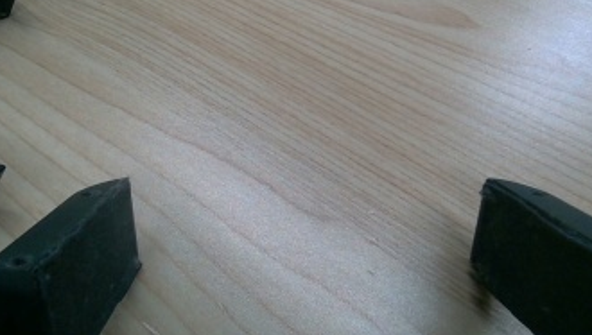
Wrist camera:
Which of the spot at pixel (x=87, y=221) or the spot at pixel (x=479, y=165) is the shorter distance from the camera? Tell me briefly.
The spot at pixel (x=87, y=221), by the look of it.
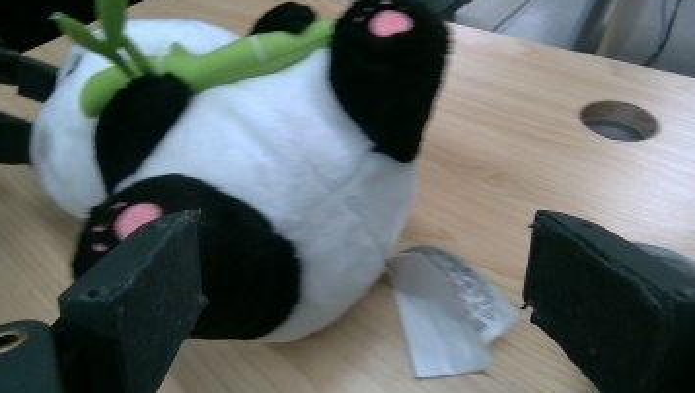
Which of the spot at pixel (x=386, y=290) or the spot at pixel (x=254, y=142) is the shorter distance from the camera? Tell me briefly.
The spot at pixel (x=254, y=142), by the look of it.
